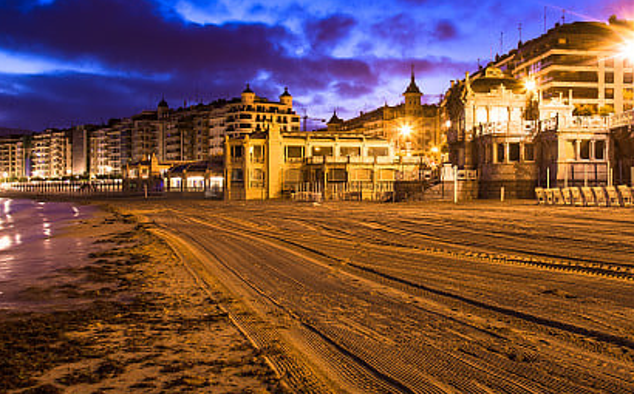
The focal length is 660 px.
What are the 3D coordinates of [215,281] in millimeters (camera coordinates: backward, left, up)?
(-12334, 1775, -1503)

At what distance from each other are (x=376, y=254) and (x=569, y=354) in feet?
30.1

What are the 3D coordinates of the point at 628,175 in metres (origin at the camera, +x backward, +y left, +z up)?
(-44.55, -21.94, 1.47)

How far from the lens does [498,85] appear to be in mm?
61135

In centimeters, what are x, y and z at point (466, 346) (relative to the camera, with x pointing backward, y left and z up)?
(-640, -145, -144)

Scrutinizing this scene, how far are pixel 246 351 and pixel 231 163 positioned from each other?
233 feet

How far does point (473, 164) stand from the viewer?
5577cm

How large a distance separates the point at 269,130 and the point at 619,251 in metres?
63.1

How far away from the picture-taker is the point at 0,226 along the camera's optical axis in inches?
1576

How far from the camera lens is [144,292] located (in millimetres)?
11565

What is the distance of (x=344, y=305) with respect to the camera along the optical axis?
29.6 feet

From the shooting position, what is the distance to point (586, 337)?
6397 millimetres

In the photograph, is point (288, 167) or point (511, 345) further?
point (288, 167)

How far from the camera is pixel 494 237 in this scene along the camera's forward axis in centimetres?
1780

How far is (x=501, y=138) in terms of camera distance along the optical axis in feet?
164

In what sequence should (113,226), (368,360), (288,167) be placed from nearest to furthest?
(368,360) < (113,226) < (288,167)

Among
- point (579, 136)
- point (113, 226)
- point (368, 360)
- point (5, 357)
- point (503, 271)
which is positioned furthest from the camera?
point (579, 136)

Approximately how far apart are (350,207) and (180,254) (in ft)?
83.9

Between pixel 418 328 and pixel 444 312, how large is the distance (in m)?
0.86

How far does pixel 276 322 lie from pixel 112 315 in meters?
2.58

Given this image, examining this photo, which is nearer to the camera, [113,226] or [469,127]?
[113,226]

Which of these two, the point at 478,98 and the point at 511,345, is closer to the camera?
the point at 511,345

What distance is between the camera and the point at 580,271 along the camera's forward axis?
1075 centimetres
